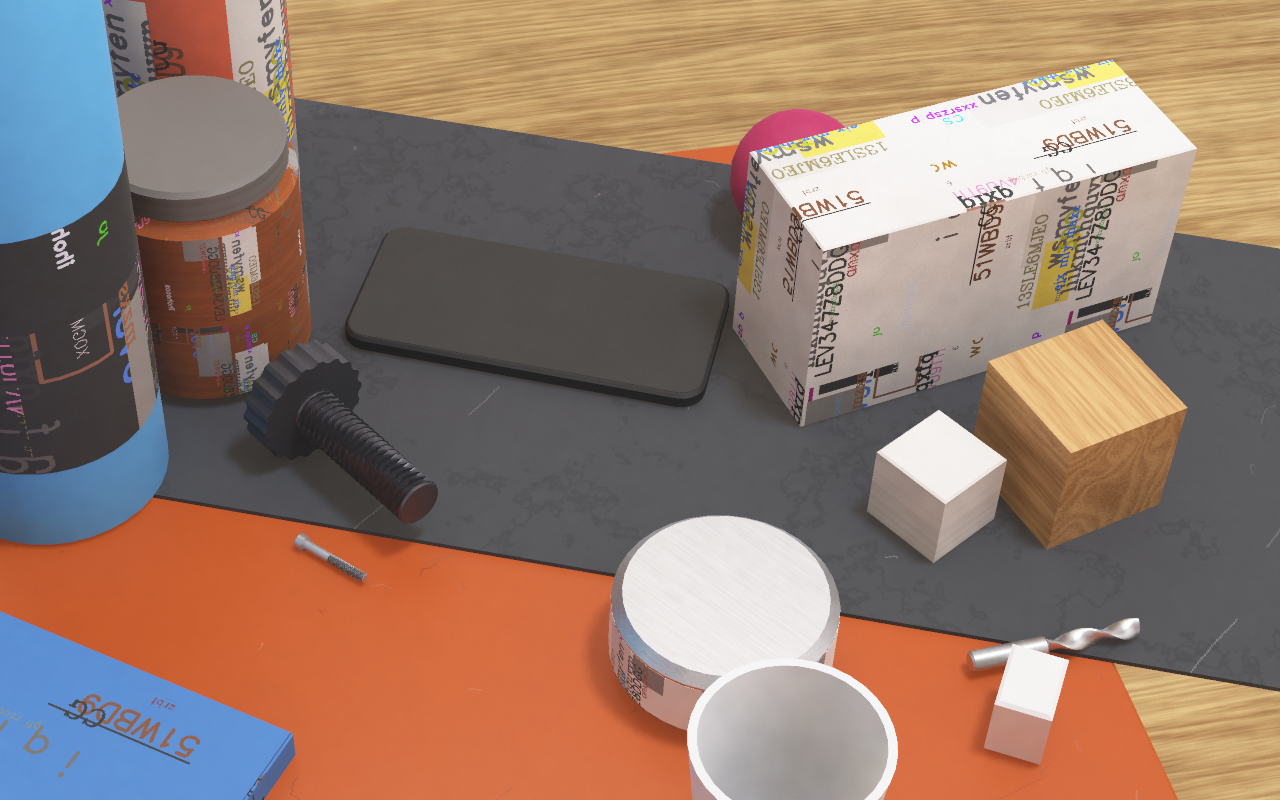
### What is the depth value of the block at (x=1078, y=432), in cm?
88.7 centimeters.

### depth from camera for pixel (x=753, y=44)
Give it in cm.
223.6 centimeters.

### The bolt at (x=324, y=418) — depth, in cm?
90.8 centimeters.

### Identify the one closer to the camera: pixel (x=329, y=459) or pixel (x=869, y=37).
Pixel (x=329, y=459).

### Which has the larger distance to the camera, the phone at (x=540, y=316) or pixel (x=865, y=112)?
Pixel (x=865, y=112).

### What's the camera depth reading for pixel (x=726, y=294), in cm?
100.5 centimeters.

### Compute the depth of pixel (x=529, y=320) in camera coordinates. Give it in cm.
98.8 centimeters.

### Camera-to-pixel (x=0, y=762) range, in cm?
81.2 centimeters.

